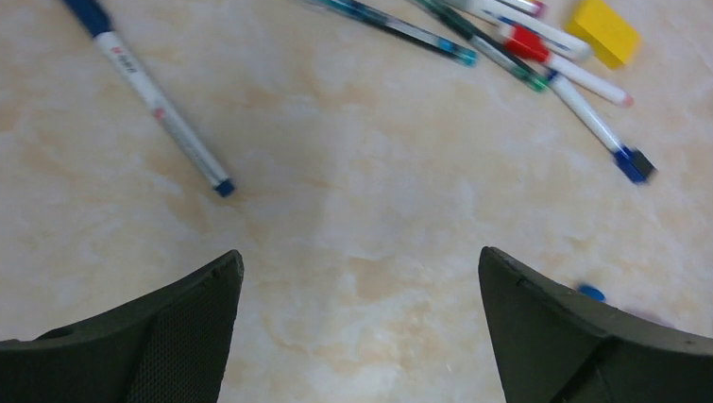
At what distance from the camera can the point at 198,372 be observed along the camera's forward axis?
105 mm

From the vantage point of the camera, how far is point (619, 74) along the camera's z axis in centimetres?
28.8

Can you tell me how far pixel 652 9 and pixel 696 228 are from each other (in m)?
0.168

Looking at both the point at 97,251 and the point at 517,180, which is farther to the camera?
the point at 517,180

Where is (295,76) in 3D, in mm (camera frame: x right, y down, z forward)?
(-35, -72, 236)

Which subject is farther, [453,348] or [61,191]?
[453,348]

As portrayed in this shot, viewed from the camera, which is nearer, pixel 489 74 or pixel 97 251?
pixel 97 251

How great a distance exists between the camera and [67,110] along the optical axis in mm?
210

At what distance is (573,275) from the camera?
277 mm

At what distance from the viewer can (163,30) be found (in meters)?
0.221

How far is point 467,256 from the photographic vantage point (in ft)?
0.852

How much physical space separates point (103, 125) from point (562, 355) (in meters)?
0.229

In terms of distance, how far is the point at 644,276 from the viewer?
29.1 cm

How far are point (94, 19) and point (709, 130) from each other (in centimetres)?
41.7

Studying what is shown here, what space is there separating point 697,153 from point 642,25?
10.5 centimetres

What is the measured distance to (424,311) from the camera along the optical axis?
25.3 cm

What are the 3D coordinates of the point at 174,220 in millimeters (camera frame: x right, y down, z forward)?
(-98, 10, 221)
